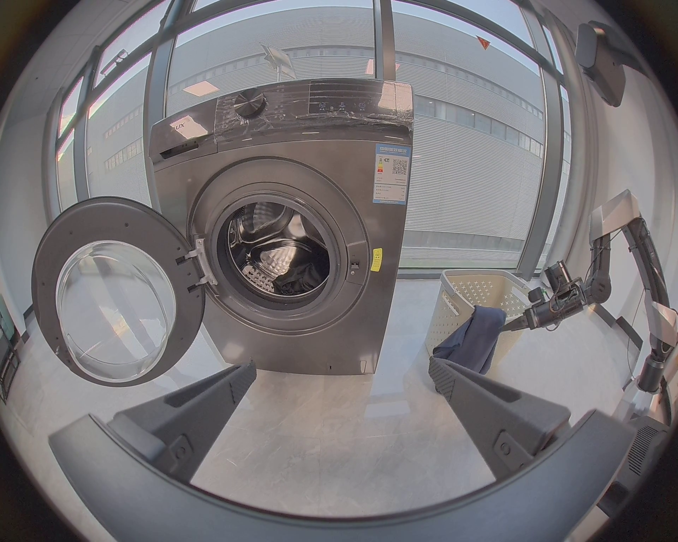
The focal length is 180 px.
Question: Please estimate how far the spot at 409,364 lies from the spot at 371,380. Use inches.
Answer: 6.9 inches

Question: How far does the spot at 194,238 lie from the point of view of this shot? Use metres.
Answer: 0.383 metres

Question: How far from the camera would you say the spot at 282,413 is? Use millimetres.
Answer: 492 millimetres

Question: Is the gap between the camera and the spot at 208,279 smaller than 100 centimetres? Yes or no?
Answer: yes

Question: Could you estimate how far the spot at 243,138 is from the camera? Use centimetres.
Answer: 27.3 centimetres

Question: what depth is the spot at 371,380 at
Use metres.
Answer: 0.610 metres

